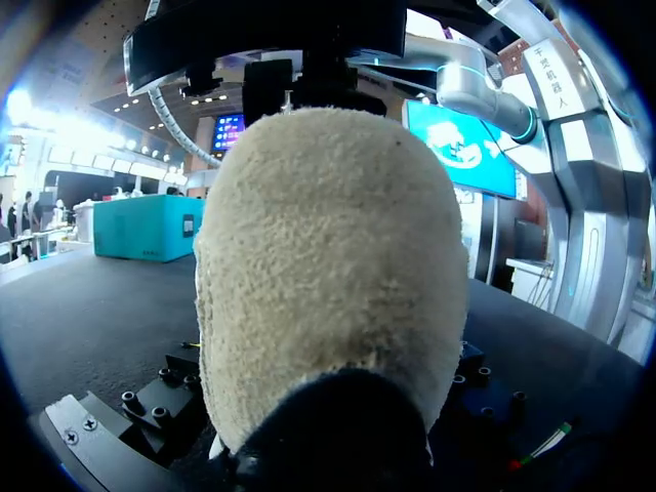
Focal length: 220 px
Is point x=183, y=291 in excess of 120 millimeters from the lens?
Yes.

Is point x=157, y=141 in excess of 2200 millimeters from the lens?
Yes.

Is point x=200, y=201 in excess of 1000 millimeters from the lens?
No.

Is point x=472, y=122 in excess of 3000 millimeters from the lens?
No.

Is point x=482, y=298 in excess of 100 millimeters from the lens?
Yes.

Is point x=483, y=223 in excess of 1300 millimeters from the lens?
Yes.

